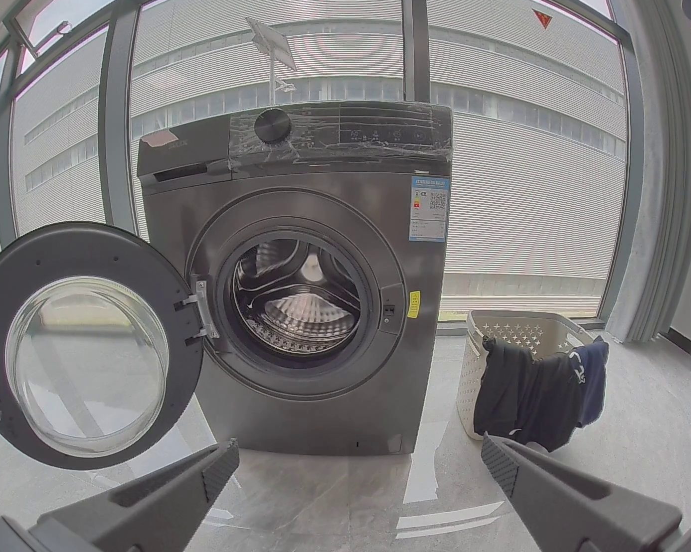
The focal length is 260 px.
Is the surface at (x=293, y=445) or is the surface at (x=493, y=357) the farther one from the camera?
The surface at (x=293, y=445).
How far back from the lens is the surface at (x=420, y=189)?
Roughly 16.6 inches.
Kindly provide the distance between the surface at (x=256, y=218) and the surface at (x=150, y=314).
Roughly 10.1 inches.
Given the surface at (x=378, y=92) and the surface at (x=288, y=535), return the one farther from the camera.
The surface at (x=378, y=92).
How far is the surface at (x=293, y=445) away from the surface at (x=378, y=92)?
Roughly 53.9 inches.
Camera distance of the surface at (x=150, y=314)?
Roughly 15.6 inches.
